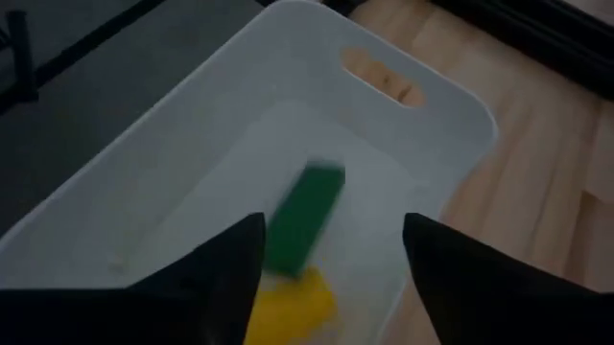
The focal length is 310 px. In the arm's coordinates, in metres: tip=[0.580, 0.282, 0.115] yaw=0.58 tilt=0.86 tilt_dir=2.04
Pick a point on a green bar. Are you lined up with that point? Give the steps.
Green bar: at (304, 216)
Where the gripper would land, going straight down: (311, 271)
Error right in the image ≈ -0.005 m
Error up in the image ≈ 0.031 m
Image right, in the arm's axes = (cos(yaw), sin(yaw)) = (cos(0.58), sin(0.58)) = (0.836, 0.548)
Image up, in the arm's axes = (-sin(yaw), cos(yaw)) = (-0.548, 0.836)
Move = error right × image right + error up × image up = -0.005 × (0.836, 0.548) + 0.031 × (-0.548, 0.836) = (-0.021, 0.023) m
New position = tip + move = (0.580, 0.282) + (-0.021, 0.023) = (0.559, 0.305) m
Length of the move = √((-0.021)² + 0.023²) = 0.031 m
Lined up (within 0.02 m)? 0.031 ≥ 0.02, so no
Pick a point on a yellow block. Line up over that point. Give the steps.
Yellow block: at (292, 306)
Where the gripper would land, going straight down: (311, 271)
Error right in the image ≈ -0.010 m
Error up in the image ≈ -0.019 m
Image right, in the arm's axes = (cos(yaw), sin(yaw)) = (cos(0.58), sin(0.58)) = (0.836, 0.548)
Image up, in the arm's axes = (-sin(yaw), cos(yaw)) = (-0.548, 0.836)
Move = error right × image right + error up × image up = -0.010 × (0.836, 0.548) + (-0.019) × (-0.548, 0.836) = (0.002, -0.021) m
New position = tip + move = (0.580, 0.282) + (0.002, -0.021) = (0.582, 0.261) m
Length of the move = √(0.002² + (-0.021)²) = 0.021 m
Already lined up (within 0.02 m)? 0.021 ≥ 0.02, so no
